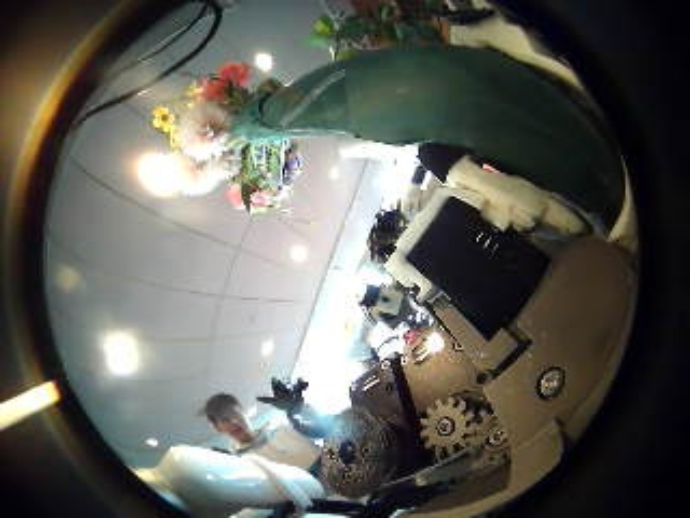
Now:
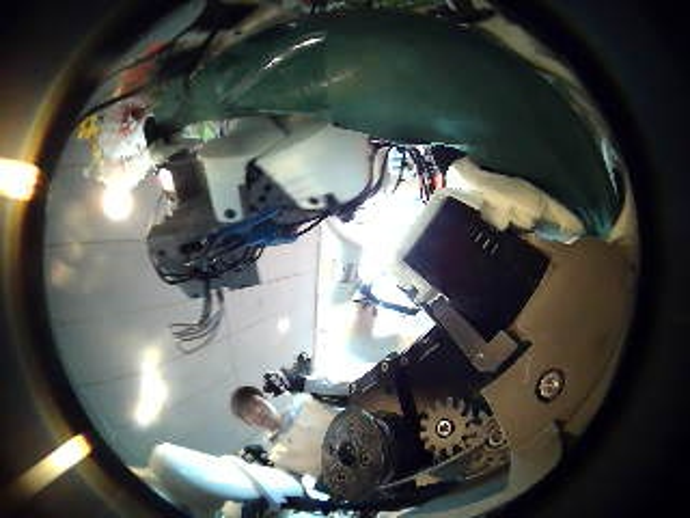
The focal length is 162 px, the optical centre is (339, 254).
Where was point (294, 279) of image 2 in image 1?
[286, 305]
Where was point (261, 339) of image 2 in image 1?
[241, 353]
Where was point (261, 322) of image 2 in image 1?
[247, 337]
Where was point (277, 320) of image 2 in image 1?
[261, 339]
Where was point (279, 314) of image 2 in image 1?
[265, 334]
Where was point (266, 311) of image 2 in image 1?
[254, 328]
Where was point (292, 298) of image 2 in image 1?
[282, 323]
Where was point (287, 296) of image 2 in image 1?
[279, 319]
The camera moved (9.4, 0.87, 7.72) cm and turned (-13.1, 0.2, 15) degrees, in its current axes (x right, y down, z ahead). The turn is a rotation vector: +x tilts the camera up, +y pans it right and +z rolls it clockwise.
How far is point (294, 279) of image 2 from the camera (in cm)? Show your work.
Match in image 1: (286, 305)
Lens distortion: small
Corrected for the turn = (286, 305) rotated by (13.1, -0.2, -15) degrees = (298, 278)
Shift in x = 298 - 294 = 4 px, too small to triangulate
Depth by eye ~ 266.9 cm
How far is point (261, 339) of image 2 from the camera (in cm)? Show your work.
Match in image 1: (241, 353)
Lens distortion: too large to triangulate
Depth by eye ~ 201.8 cm
